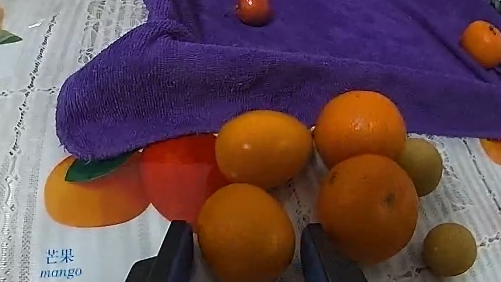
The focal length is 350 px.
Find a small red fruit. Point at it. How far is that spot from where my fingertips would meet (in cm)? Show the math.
Where the fingertips would meet: pixel (245, 234), depth ≈ 13.1 cm
Small red fruit: pixel (253, 8), depth ≈ 20.9 cm
Ahead = object depth − fingertip depth = 20.9 − 13.1 = 7.8 cm
Right of the fingertips ≈ 0.5 cm
Down from the fingertips ≈ -11.9 cm
Total distance = √(ahead² + right² + down²) = √(7.8² + 0.5² + (-11.9)²) = 14.2 cm
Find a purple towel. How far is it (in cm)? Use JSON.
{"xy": [358, 19], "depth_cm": 25.8}
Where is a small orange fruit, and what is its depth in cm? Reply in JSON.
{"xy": [481, 39], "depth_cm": 23.9}
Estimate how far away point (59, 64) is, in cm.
17.5
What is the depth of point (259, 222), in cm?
10.8
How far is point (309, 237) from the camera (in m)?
0.106
